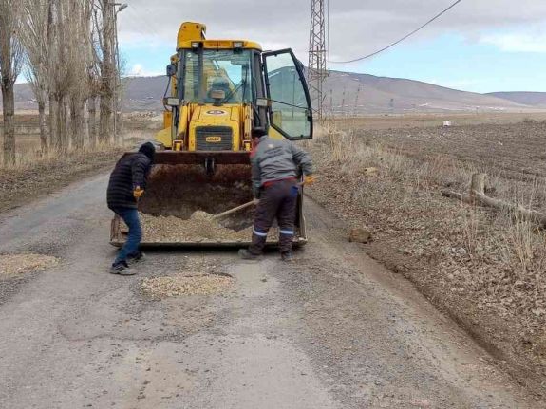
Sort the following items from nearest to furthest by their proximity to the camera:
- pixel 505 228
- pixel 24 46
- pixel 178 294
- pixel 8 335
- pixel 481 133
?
pixel 8 335 → pixel 178 294 → pixel 505 228 → pixel 24 46 → pixel 481 133

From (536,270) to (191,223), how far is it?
4671 millimetres

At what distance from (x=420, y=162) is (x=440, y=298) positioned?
14.0m

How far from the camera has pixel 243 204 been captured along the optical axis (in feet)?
32.3

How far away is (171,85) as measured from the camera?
12227 millimetres

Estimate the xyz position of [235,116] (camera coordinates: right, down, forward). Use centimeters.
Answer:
(-62, -144, 1066)

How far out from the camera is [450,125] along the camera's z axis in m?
61.1

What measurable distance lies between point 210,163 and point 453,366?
5.60 m

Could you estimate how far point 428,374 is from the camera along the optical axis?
492 centimetres

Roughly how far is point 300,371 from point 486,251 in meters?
3.69

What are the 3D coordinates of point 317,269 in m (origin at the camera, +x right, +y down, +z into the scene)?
(0.54, 0.79, 7.95)

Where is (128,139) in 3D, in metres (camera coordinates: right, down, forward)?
(-10.67, -4.84, 48.13)

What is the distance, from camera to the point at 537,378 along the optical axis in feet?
16.4

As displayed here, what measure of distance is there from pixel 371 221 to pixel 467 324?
16.7 feet

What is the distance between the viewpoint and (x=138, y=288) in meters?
7.10

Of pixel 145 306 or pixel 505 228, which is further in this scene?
pixel 505 228

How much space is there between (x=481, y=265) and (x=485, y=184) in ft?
16.8

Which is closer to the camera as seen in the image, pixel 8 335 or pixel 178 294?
pixel 8 335

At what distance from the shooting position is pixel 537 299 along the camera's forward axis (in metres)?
6.31

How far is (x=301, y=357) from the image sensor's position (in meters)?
5.18

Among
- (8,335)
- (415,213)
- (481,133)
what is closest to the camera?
(8,335)

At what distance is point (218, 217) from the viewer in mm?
9627

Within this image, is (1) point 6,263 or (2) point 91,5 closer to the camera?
(1) point 6,263
